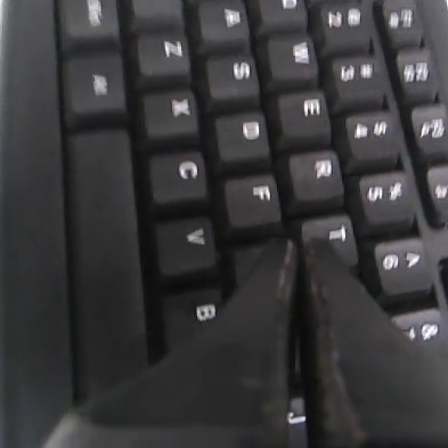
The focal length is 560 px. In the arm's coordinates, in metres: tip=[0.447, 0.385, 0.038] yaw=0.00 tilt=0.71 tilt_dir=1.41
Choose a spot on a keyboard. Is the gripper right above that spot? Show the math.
Keyboard: pixel (228, 80)
Going straight down, the gripper lands at: (281, 316)
Gap right in the picture ≈ -0.017 m
Gap up in the picture ≈ 0.066 m
Picture right, in the arm's axes = (cos(yaw), sin(yaw)) = (cos(0.00), sin(0.00)) = (1.000, 0.000)
Picture up, in the arm's axes = (-sin(yaw), cos(yaw)) = (0.000, 1.000)
Move = gap right * picture right + gap up * picture up = -0.017 * (1.000, 0.000) + 0.066 * (0.000, 1.000) = (-0.017, 0.066) m
New position = tip + move = (0.447, 0.385) + (-0.017, 0.066) = (0.430, 0.451) m
Distance to move = sqrt((-0.017)^2 + 0.066^2) = 0.068 m
Lined up (within 0.02 m)? 0.068 >= 0.02, so no
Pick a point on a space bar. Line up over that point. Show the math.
Space bar: pixel (108, 322)
Going straight down, the gripper lands at: (281, 316)
Gap right in the picture ≈ -0.043 m
Gap up in the picture ≈ -0.002 m
Picture right, in the arm's axes = (cos(yaw), sin(yaw)) = (cos(0.00), sin(0.00)) = (1.000, 0.000)
Picture up, in the arm's axes = (-sin(yaw), cos(yaw)) = (0.000, 1.000)
Move = gap right * picture right + gap up * picture up = -0.043 * (1.000, 0.000) + (-0.002) * (0.000, 1.000) = (-0.043, -0.002) m
New position = tip + move = (0.447, 0.385) + (-0.043, -0.002) = (0.404, 0.383) m
Distance to move = sqrt((-0.043)^2 + (-0.002)^2) = 0.043 m
Lined up already (within 0.02 m)? 0.043 >= 0.02, so no
